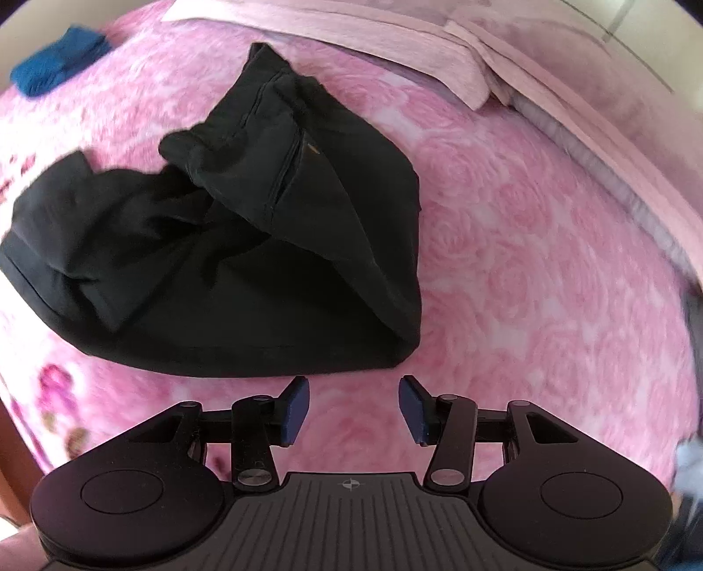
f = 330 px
Which of the spot at pixel (590, 334) and the spot at pixel (121, 287) is at the greater distance from the camera?
Answer: the spot at pixel (590, 334)
Depth-wise, which is further back, the spot at pixel (126, 113) or the spot at pixel (200, 290)?
Answer: the spot at pixel (126, 113)
how far away is the spot at pixel (528, 178) from the camera in this shot
(Unit: mm)
Answer: 460 mm
